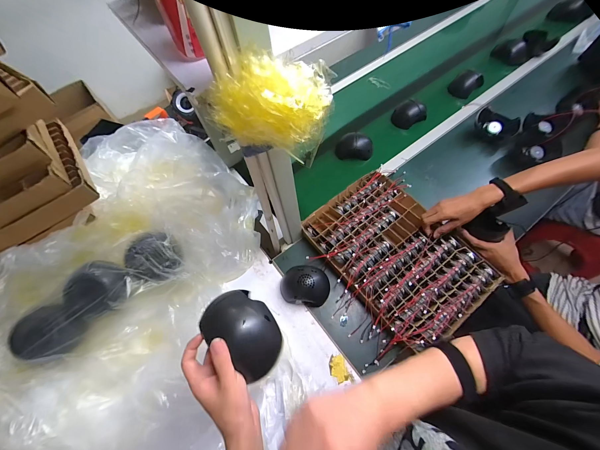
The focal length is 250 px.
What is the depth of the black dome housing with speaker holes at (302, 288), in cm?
66.9
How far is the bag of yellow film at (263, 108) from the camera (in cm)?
30.1
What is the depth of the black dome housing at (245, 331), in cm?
35.9
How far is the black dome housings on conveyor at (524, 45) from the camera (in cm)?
107.0
